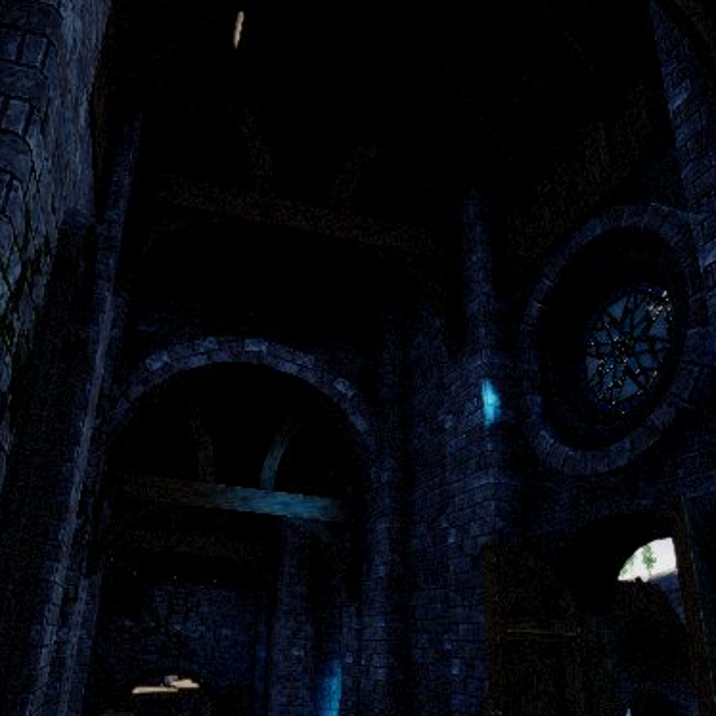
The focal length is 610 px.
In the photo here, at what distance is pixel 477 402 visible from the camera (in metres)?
7.64

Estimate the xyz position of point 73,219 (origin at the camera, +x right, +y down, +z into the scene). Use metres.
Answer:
(-2.10, -1.01, 4.34)

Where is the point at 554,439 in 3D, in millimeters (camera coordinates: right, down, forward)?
(1970, 888, 6698)

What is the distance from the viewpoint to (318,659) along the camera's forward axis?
14.4 m

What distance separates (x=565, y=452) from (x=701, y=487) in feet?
4.76

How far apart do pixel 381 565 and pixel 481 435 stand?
10.4 ft

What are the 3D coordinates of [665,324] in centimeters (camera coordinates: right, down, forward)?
(269, -25, 609)

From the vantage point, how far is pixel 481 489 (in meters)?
7.17

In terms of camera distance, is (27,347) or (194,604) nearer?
(27,347)

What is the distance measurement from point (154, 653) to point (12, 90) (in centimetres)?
1669

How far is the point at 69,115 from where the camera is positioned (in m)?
3.23

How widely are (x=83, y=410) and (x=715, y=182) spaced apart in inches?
221

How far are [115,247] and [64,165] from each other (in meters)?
3.58

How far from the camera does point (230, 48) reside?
8356 millimetres

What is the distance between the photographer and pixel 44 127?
8.88ft

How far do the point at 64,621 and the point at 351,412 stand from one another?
5404 millimetres

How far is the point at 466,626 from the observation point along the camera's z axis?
22.6ft

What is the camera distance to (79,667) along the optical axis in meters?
12.2

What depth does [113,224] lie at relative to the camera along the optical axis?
670 centimetres
